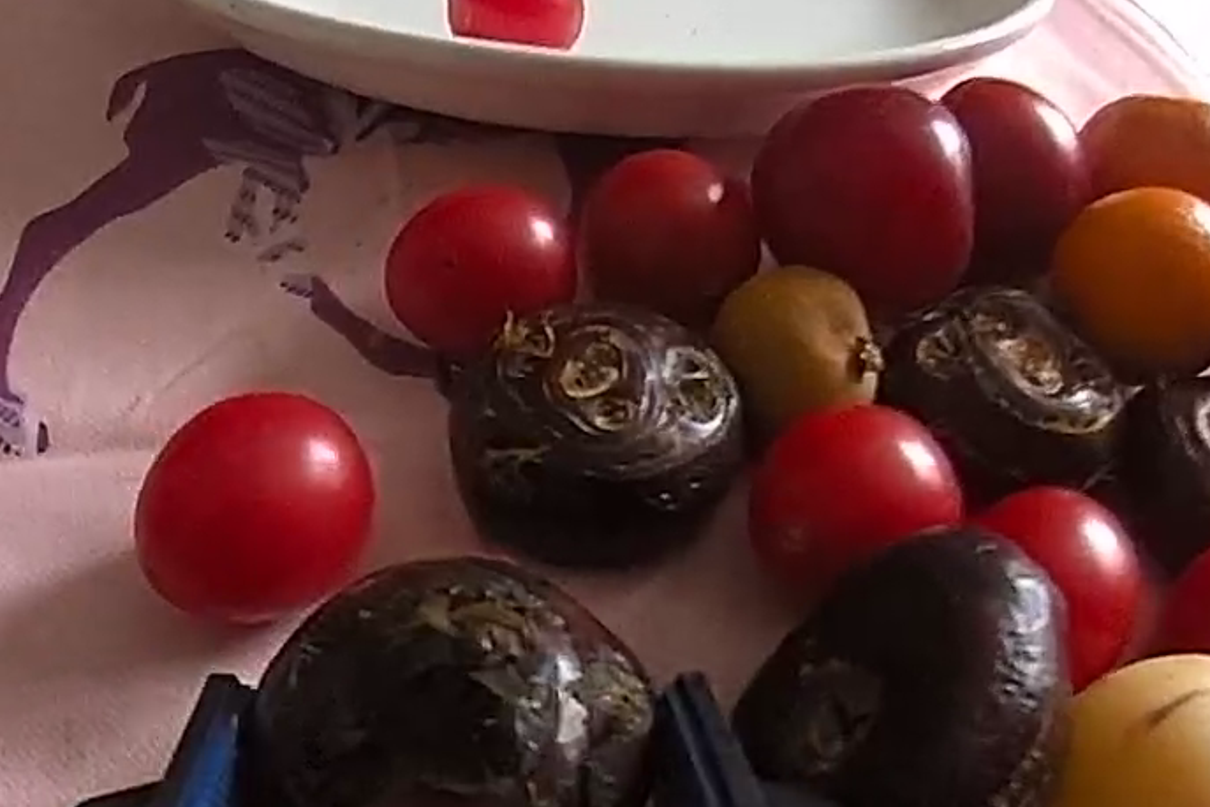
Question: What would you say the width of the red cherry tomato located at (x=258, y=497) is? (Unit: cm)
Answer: Around 3.1 cm, I'd say.

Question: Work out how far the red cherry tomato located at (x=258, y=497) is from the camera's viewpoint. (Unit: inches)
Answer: Somewhere near 5.2 in.

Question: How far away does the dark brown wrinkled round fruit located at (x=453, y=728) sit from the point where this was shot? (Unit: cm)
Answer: Its depth is about 10.0 cm.

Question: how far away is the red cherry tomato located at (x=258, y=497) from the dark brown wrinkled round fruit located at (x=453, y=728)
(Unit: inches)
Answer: Around 1.8 in.

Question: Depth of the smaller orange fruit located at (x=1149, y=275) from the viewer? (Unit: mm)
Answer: The depth is 153 mm.

